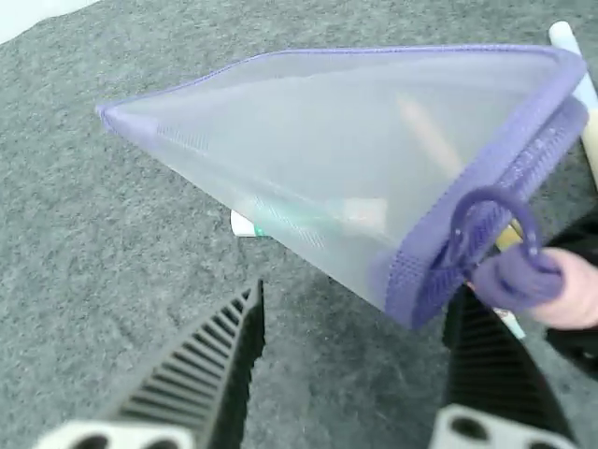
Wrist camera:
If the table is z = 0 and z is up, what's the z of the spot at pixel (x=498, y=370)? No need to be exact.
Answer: 4 in
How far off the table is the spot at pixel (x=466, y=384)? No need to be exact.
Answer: 4 in
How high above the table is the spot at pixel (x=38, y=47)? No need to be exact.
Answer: 0 in
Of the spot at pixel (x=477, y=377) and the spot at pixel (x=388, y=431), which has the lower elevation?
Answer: The spot at pixel (x=388, y=431)
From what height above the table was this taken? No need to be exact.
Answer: 8 in
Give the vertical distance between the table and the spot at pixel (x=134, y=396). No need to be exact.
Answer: 5 in
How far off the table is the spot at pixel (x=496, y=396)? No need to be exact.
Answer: 5 in
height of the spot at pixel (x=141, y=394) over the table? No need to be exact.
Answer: 5 in
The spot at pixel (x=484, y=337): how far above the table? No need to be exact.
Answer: 4 in
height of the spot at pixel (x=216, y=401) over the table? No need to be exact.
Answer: 5 in
